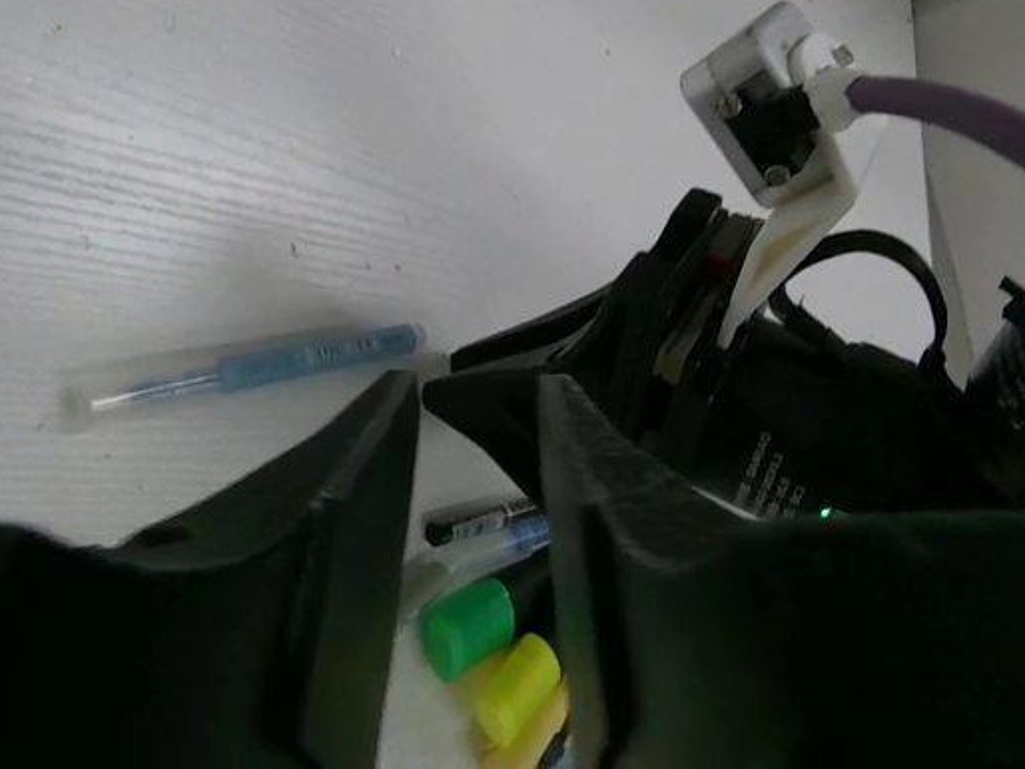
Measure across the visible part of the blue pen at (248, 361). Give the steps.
True size ≈ 11.8 cm
Edge pixels: (63, 404), (409, 324)
Size in pixels = √((409 − 63)² + (404 − 324)²) = 355 px
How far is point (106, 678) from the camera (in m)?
0.040
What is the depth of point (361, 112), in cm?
29.0
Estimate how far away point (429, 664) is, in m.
0.282
